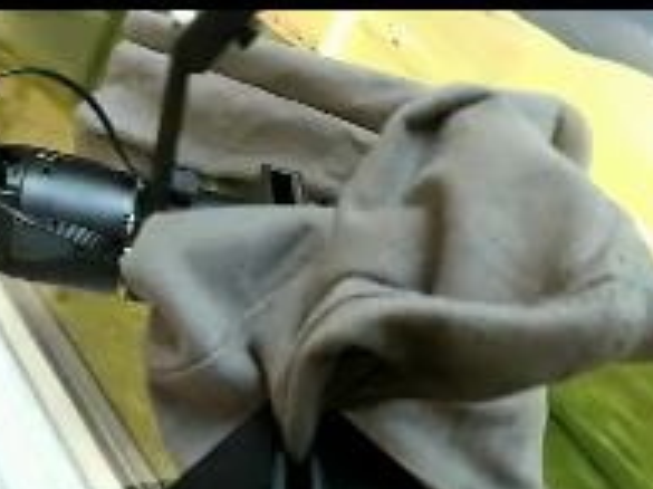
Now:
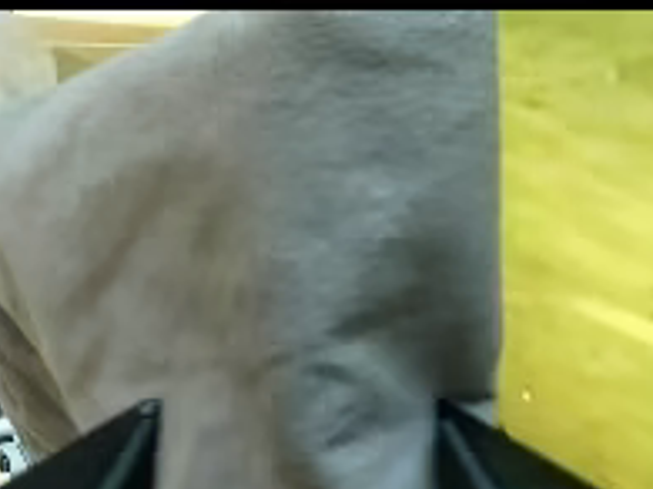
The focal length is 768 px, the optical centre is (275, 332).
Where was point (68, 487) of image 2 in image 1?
on the gripper
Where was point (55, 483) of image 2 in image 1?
on the gripper
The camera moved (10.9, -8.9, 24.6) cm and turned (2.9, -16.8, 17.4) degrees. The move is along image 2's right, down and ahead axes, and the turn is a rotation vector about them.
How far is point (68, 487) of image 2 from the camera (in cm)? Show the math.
Match in image 1: it moves with the camera, so can't triangulate
Estimated depth ≈ 12.0 cm
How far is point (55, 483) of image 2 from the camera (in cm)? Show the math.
Match in image 1: it moves with the camera, so can't triangulate
Estimated depth ≈ 12.1 cm
